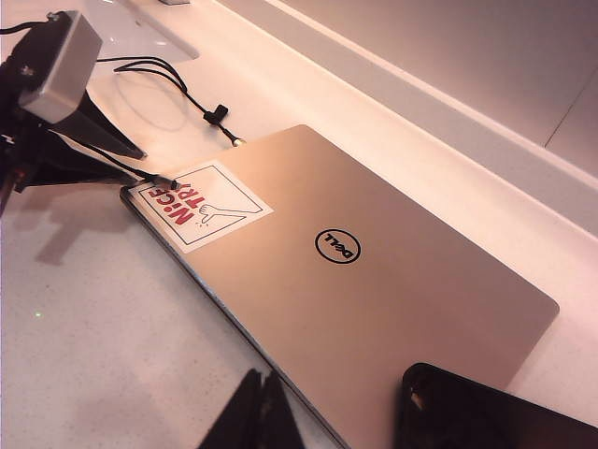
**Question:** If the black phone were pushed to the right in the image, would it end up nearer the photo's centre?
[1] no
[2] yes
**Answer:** 1

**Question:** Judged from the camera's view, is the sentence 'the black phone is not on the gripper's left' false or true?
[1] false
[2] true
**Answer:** 2

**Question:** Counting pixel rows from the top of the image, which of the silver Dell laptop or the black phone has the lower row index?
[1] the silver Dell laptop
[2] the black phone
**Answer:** 1

